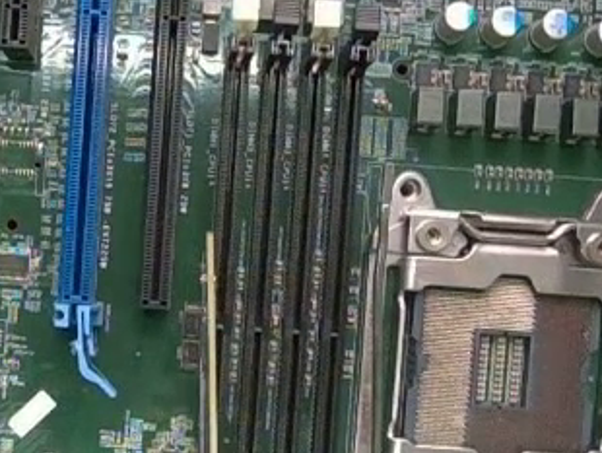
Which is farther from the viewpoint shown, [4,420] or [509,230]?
[509,230]

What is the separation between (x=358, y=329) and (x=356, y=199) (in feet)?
0.117

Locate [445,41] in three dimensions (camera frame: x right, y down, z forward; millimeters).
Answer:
(38, -50, 222)

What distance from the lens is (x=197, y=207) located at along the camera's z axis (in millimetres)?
209

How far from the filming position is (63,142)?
20.4 centimetres

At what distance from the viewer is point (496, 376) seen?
21.8 cm

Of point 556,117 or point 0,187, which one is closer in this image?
point 0,187

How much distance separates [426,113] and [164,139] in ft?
0.231

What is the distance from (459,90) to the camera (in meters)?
0.218

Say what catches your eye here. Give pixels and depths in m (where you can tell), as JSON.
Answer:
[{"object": "ram", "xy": [210, 383]}, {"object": "empty CPU socket", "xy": [503, 356], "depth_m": 0.219}]

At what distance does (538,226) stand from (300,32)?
0.273ft

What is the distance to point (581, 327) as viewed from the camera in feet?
0.729

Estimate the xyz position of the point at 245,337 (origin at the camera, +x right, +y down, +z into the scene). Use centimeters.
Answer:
(-1.5, 3.0, 20.7)

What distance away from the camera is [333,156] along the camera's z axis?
0.705 ft

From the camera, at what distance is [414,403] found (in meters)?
0.213

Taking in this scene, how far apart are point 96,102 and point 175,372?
76mm

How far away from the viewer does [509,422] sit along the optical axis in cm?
21.7
